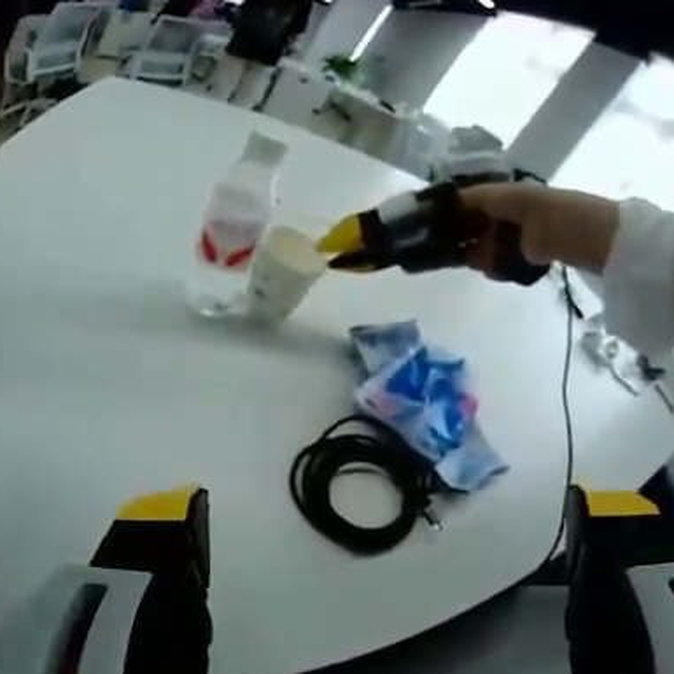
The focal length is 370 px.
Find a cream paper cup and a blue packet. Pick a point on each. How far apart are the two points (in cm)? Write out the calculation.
Cream paper cup: pixel (282, 272), depth: about 31.7 cm
Blue packet: pixel (422, 401), depth: about 32.8 cm
Difference across the image: about 16.9 cm
Depth difference = 32.8 - 31.7 = 1.1 cm
Distance = sqrt(difference across the image^2 + depth difference^2) = sqrt(16.9^2 + 1.1^2) = 16.9 cm
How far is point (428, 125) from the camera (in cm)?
366.3
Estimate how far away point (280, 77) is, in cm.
240.1
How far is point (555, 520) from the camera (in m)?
0.379
